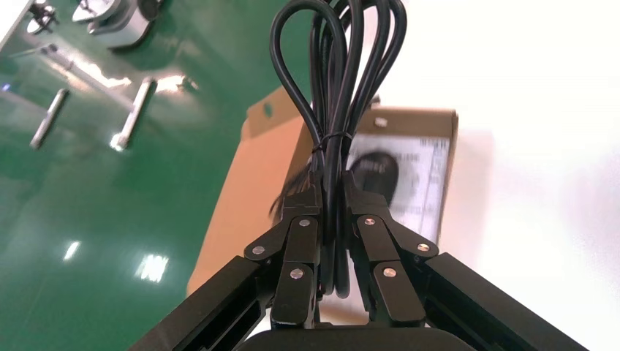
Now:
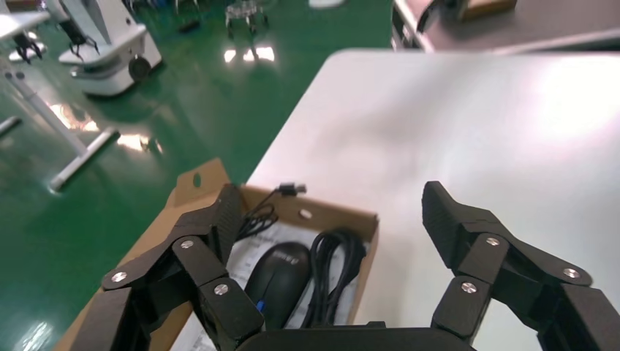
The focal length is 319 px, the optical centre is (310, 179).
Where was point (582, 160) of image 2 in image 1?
out of view
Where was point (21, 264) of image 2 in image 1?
[124, 214]
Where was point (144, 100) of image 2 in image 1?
[165, 40]
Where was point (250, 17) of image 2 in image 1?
out of view
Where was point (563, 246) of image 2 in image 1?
out of view
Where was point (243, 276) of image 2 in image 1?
hidden
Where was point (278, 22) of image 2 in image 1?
out of view
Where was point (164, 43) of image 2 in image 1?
out of view
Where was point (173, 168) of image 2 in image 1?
[217, 102]
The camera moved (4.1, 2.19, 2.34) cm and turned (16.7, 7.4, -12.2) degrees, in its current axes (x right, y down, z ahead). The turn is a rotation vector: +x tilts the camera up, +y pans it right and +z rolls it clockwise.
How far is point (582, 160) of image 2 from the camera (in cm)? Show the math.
Match in image 1: out of view, so can't triangulate
Depth ~ 39.0 cm
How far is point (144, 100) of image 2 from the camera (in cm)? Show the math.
Match in image 1: (165, 40)
Lens distortion: small
Without the rotation = (165, 40) rotated by (-16.7, -7.4, 12.2) degrees = (152, 105)
Shift in x = 152 - 144 = 8 px, too small to triangulate
Depth ~ 198.4 cm
